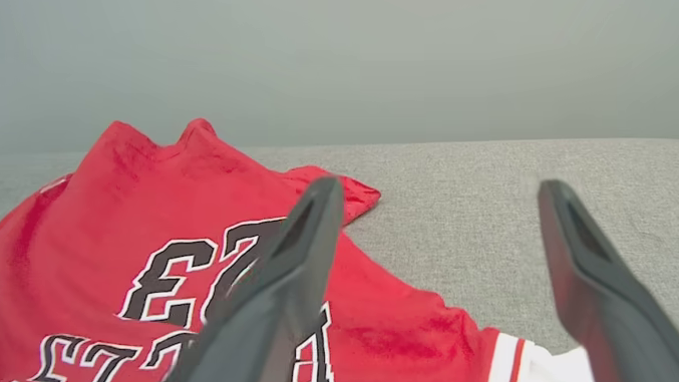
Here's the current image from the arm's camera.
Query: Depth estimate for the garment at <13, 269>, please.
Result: 33.5 centimetres
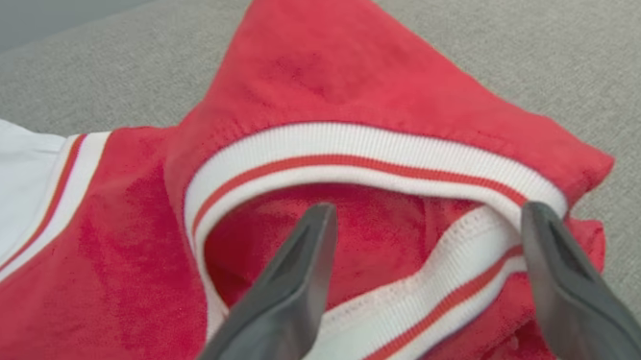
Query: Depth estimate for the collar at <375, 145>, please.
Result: 12.7 centimetres
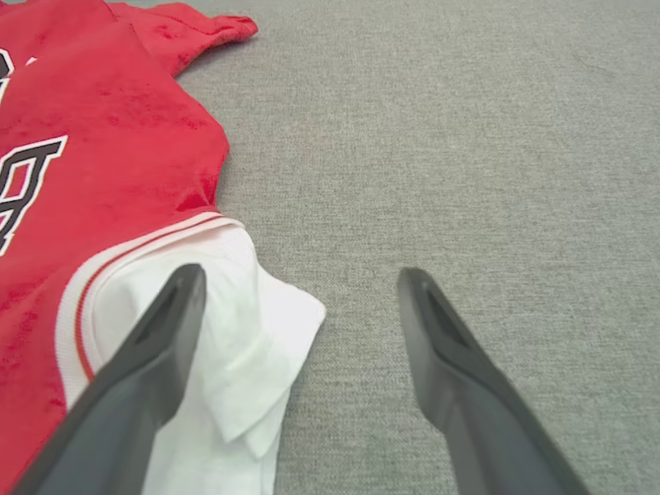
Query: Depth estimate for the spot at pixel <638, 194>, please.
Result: 22.2 centimetres
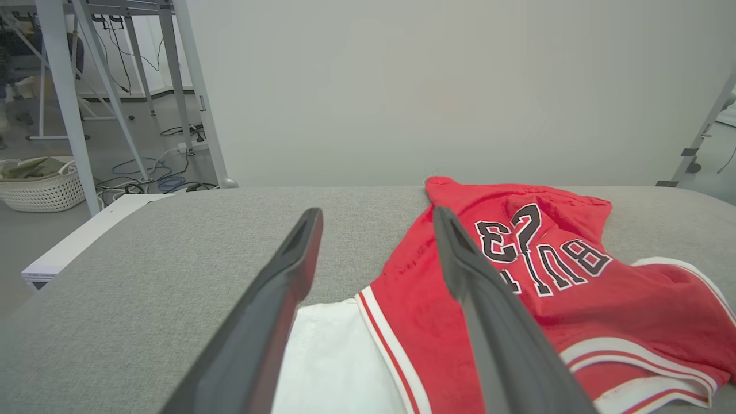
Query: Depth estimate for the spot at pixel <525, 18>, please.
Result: 52.7 centimetres
